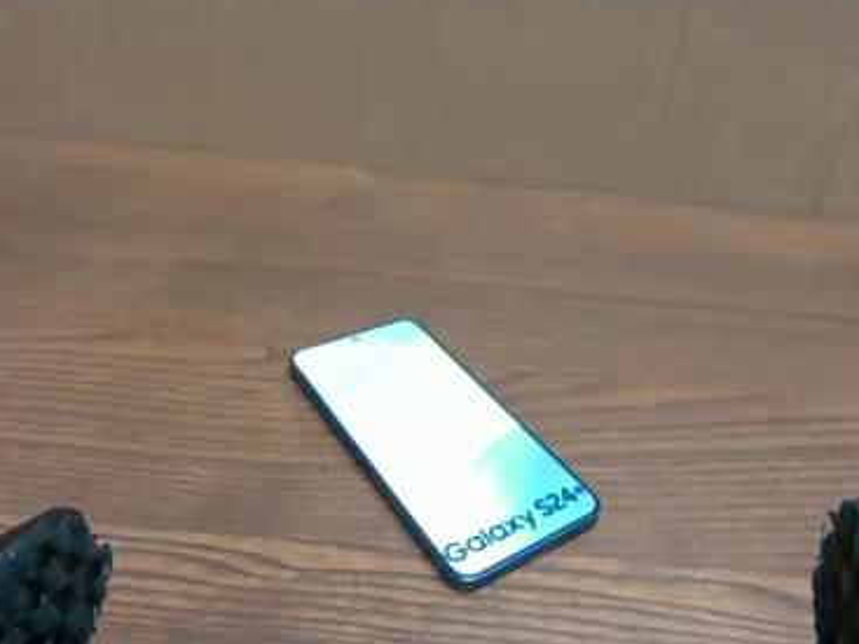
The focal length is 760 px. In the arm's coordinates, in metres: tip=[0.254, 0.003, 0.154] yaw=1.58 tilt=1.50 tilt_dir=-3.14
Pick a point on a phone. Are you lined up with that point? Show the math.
Phone: at (443, 453)
Going straight down, the gripper lands: below the image
Error right in the image ≈ 0.008 m
Error up in the image ≈ 0.186 m
Image right, in the arm's axes = (cos(yaw), sin(yaw)) = (cos(1.58), sin(1.58)) = (-0.009, 1.000)
Image up, in the arm's axes = (-sin(yaw), cos(yaw)) = (-1.000, -0.009)
Move = error right · image right + error up · image up = 0.008 · (-0.009, 1.000) + 0.186 · (-1.000, -0.009) = (-0.186, 0.006) m
Target = tip + move = (0.254, 0.003) + (-0.186, 0.006) = (0.068, 0.009) m
Length of the move = √((-0.186)² + 0.006²) = 0.186 m
Lined up (within 0.02 m)? 0.186 ≥ 0.02, so no
